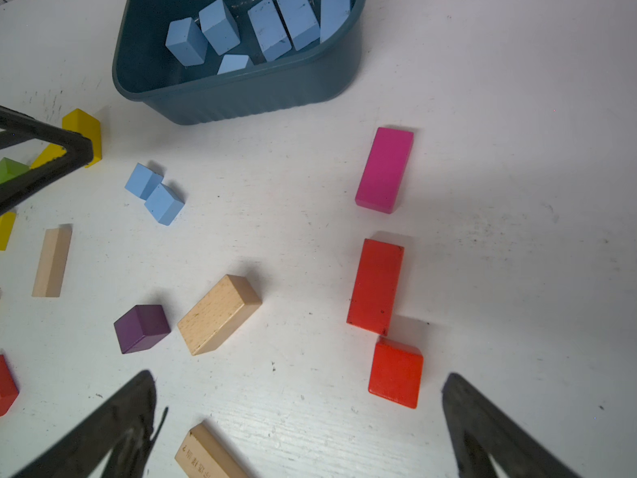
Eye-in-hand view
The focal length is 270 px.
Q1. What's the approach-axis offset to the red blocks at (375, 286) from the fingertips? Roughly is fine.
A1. around 10 cm

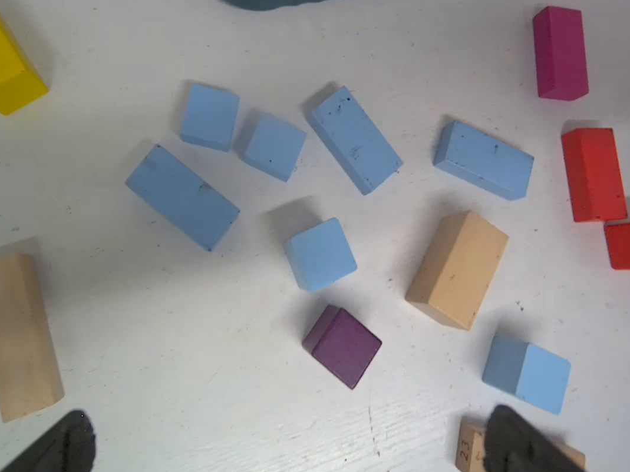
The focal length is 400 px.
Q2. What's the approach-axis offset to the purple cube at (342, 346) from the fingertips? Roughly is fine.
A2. around 9 cm

